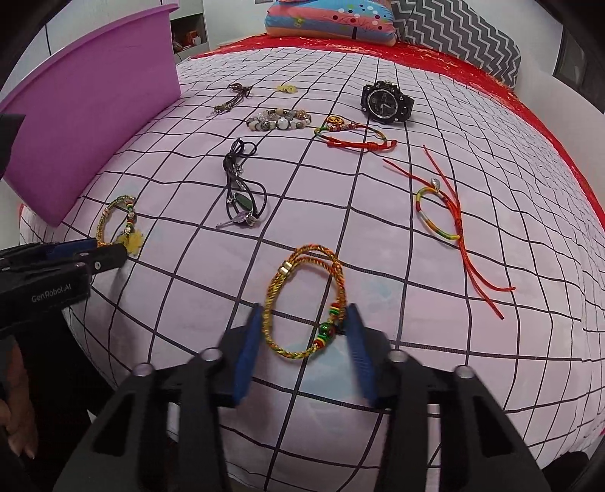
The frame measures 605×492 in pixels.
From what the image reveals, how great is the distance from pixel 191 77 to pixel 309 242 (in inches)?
21.15

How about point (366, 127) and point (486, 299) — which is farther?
point (366, 127)

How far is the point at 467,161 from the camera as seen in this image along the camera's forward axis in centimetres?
19.6

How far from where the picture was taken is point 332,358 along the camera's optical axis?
4.35 inches

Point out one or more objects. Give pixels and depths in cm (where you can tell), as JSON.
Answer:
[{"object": "stone-bead bracelet", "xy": [280, 119]}, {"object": "black cord necklace", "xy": [242, 189]}, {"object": "black watch", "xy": [384, 101], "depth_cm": 22.2}]

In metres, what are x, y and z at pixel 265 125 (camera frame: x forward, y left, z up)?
(0.215, 0.041, 0.139)

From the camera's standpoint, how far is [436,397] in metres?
0.061

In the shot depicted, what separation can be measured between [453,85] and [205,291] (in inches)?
29.56

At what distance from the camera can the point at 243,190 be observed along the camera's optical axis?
0.540ft

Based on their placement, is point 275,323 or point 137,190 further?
point 137,190

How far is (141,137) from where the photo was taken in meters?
0.224

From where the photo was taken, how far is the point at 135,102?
0.203m

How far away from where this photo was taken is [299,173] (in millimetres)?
173

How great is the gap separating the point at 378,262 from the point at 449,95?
0.502 metres

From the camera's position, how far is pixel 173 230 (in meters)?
0.150

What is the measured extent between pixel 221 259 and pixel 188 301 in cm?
3.3

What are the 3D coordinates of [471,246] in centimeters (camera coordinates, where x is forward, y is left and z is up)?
(14.5, -12.8, 0.9)

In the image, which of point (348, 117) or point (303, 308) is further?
point (348, 117)
